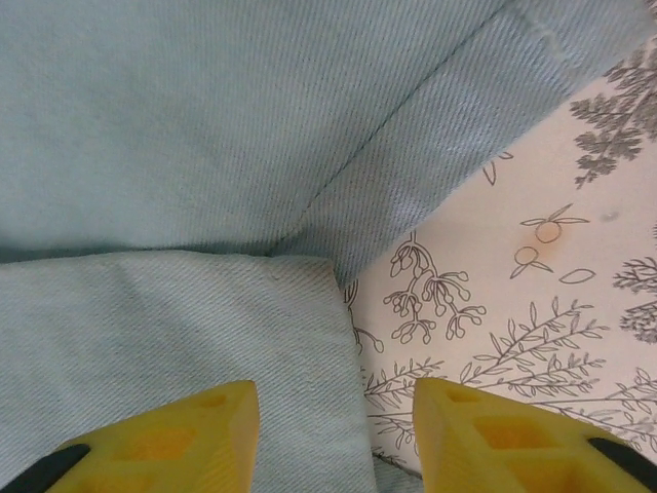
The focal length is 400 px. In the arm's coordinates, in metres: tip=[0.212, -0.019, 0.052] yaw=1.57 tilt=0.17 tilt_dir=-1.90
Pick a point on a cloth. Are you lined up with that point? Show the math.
Cloth: at (252, 127)
Going straight down, the gripper lands at: (354, 307)
Error right in the image ≈ -0.029 m
Error up in the image ≈ 0.058 m
Image right, in the arm's axes = (cos(yaw), sin(yaw)) = (cos(1.57), sin(1.57)) = (0.001, 1.000)
Image up, in the arm's axes = (-sin(yaw), cos(yaw)) = (-1.000, 0.001)
Move = error right × image right + error up × image up = -0.029 × (0.001, 1.000) + 0.058 × (-1.000, 0.001) = (-0.058, -0.029) m
Goal = tip + move = (0.212, -0.019) + (-0.058, -0.029) = (0.154, -0.048) m
Length of the move = √((-0.058)² + (-0.029)²) = 0.065 m
Lined up (within 0.02 m)? 0.065 ≥ 0.02, so no
